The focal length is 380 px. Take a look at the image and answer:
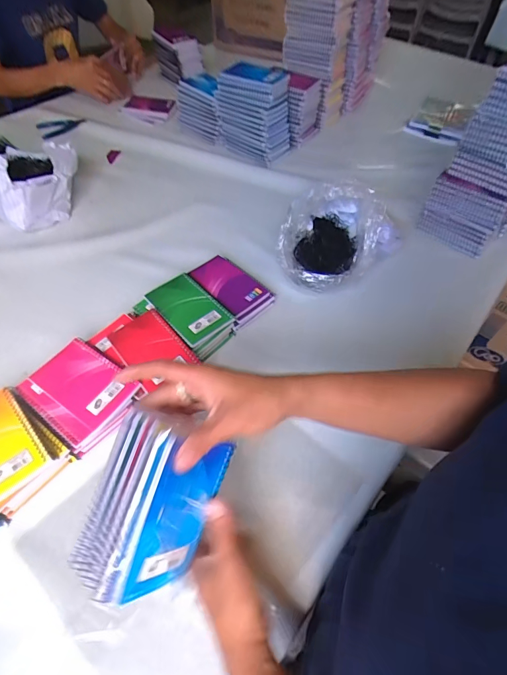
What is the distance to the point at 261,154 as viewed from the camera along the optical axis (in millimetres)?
872

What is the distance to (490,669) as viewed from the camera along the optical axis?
162mm

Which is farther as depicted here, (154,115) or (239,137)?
(154,115)

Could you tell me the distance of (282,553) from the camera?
42.8cm

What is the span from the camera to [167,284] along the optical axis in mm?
617

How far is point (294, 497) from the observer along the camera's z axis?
461 mm

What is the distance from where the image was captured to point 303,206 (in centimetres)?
64.1

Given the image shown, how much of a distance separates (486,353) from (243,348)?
655 millimetres

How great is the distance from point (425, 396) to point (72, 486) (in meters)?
0.41

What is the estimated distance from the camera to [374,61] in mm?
1057

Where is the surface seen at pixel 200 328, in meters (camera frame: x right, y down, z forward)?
(-0.078, -0.013, 0.555)

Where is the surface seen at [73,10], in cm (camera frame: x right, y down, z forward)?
(-55.5, -100.7, 116.2)

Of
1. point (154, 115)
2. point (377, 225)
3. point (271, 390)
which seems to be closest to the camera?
point (271, 390)

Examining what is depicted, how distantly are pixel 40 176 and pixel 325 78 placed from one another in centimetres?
64.6

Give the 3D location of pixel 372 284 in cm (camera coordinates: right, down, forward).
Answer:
(22.9, -10.2, 72.4)

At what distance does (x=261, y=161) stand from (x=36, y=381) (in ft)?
2.21

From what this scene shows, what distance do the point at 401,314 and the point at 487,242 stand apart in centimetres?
19.7

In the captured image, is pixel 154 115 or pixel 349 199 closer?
pixel 349 199

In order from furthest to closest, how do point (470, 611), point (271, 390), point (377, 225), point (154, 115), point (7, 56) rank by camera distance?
point (7, 56) > point (154, 115) > point (377, 225) > point (271, 390) > point (470, 611)

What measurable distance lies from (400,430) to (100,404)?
1.168ft

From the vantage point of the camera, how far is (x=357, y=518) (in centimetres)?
45.0

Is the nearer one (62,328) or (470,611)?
(470,611)

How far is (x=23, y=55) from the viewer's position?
1.14 m
